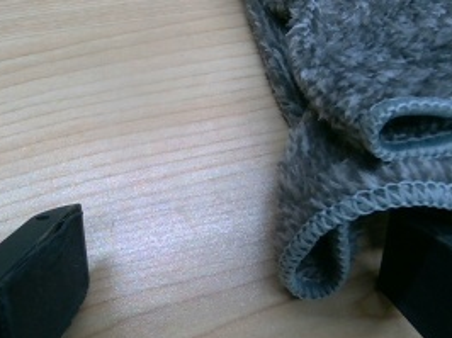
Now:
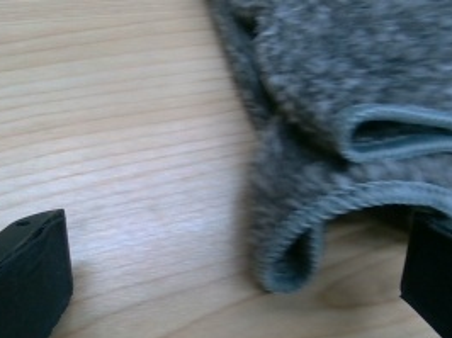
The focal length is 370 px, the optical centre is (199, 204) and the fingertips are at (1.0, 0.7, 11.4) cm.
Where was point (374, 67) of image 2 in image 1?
[415, 57]
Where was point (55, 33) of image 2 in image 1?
[91, 38]
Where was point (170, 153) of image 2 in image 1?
[201, 154]
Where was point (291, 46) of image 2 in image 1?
[324, 38]
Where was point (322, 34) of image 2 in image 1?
[360, 24]
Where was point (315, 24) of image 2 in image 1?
[353, 13]
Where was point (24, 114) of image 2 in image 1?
[60, 118]
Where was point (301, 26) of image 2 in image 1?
[337, 16]
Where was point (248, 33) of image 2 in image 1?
[282, 27]
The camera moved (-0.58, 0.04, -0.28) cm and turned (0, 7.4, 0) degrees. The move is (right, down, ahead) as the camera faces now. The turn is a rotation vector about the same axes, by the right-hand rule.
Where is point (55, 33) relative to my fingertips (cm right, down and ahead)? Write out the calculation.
In image 1: (91, 38)
Lens distortion: small
Without the rotation = (91, 38) rotated by (0, -7.4, 0) degrees = (37, 30)
Shift in x = 37 − 55 = -18 px
Pixels from centre = 37 − 199 = -162 px
Depth = (focal length × move right − pixels from centre × move ahead) / shift = (370 × (-0.58) − (-162) × (-0.28)) / (-18) = (-214.6 − 45.36) / (-18) = -259.96 / (-18) = 14.4 cm
Right of the camera = (x − centre x) × depth / focal length = (55 − 199) × 14.4 / 370 = -5.6 cm
Down from the camera = (y − centre y) × depth / focal length = (33 − 204) × 14.4 / 370 = -6.7 cm
Offset = (right, down, depth) − fingertips = (-5.6, -6.7, 14.4) − (1.0, 0.7, 11.4) = (-6.6, -7.4, 3.0) cm
Is that point where the fingertips would close? no
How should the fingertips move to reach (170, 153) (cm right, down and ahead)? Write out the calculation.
In image 1: (201, 154)
Lens distortion: small
Without the rotation = (201, 154) rotated by (0, -7.4, 0) degrees = (153, 154)
Shift in x = 153 − 170 = -17 px
Pixels from centre = 153 − 199 = -46 px
Depth = (focal length × move right − pixels from centre × move ahead) / shift = (370 × (-0.58) − (-46) × (-0.28)) / (-17) = (-214.6 − 12.88) / (-17) = -227.48 / (-17) = 13.4 cm
Right of the camera = (x − centre x) × depth / focal length = (170 − 199) × 13.4 / 370 = -1.1 cm
Down from the camera = (y − centre y) × depth / focal length = (153 − 204) × 13.4 / 370 = -1.8 cm
Offset = (right, down, depth) − fingertips = (-1.1, -1.8, 13.4) − (1.0, 0.7, 11.4) = (-2.1, -2.5, 2.0) cm
Is that point where the fingertips would close? no
